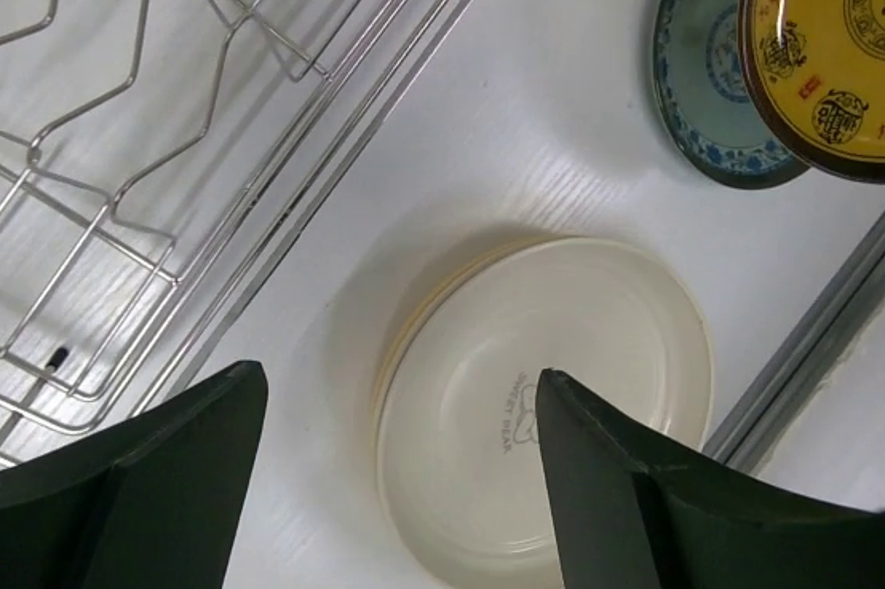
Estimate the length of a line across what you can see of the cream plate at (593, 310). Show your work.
Real size ≈ 19.3 cm
Edges: (406, 543), (668, 272)
Size in the image = √((668 - 406)² + (543 - 272)²) = 377 px
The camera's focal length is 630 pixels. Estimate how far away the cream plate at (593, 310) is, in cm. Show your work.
Depth = focal length · real size / size in the image = 630 · 19.3 / 377 = 32.3 cm
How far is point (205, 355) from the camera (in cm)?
30.0
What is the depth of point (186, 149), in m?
0.278
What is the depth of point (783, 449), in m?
0.424
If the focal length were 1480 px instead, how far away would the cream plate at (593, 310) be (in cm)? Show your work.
Depth = focal length · real size / size in the image = 1480 · 19.3 / 377 = 75.8 cm
